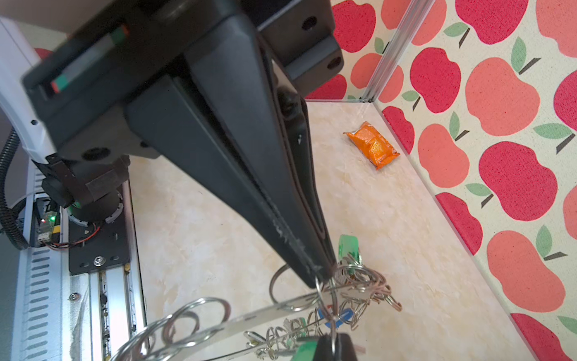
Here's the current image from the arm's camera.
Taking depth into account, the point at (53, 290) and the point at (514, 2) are 96.5 centimetres apart.
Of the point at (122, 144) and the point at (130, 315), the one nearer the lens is the point at (122, 144).
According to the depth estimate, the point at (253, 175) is 9.3 centimetres from the camera.
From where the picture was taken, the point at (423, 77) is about 77.6 centimetres away.
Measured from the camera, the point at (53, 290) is 43.5 centimetres away.
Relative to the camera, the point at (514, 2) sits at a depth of 55.0 centimetres.
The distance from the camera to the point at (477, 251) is 67.6 centimetres.
